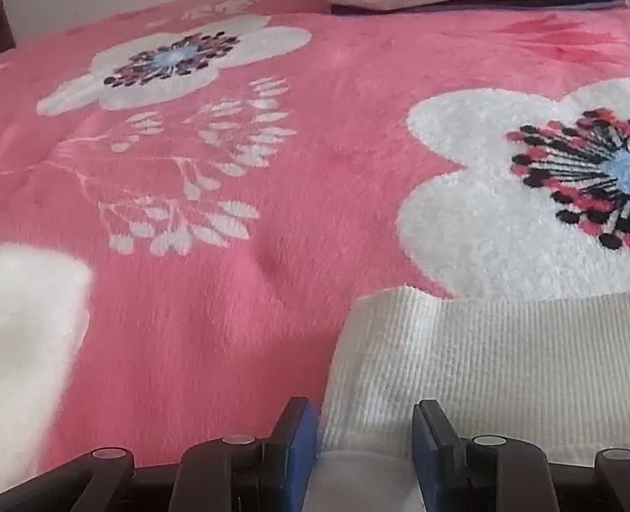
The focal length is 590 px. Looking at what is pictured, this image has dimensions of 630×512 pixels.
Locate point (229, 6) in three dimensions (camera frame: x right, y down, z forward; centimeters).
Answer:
(-10.0, -28.1, 62.4)

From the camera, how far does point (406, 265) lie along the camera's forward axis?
0.710ft

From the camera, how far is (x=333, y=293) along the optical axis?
0.212m

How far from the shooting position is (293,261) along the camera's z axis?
23.1cm

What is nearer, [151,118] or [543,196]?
[543,196]

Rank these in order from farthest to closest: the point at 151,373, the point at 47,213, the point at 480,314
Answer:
the point at 47,213 → the point at 151,373 → the point at 480,314

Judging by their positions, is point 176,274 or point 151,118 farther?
point 151,118

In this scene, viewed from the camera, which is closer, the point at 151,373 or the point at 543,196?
the point at 151,373

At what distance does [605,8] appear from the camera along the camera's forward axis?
17.70 inches

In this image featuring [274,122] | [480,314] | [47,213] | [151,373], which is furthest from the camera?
[274,122]

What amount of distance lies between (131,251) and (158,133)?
0.127 metres

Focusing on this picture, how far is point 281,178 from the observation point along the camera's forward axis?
0.282 meters

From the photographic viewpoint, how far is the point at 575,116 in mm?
292

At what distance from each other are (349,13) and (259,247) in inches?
13.77

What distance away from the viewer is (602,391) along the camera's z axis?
0.461ft

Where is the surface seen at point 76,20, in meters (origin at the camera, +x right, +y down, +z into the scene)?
(-0.682, -0.664, 1.481)

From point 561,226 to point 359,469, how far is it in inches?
5.40

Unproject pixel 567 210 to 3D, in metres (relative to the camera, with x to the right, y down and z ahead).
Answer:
(0.103, -0.020, 0.228)

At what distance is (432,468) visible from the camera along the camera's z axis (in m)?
0.104

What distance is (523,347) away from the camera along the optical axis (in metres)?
0.158

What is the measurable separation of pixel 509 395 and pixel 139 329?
0.440ft

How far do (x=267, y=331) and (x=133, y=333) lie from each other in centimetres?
5.2

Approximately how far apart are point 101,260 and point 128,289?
30 millimetres
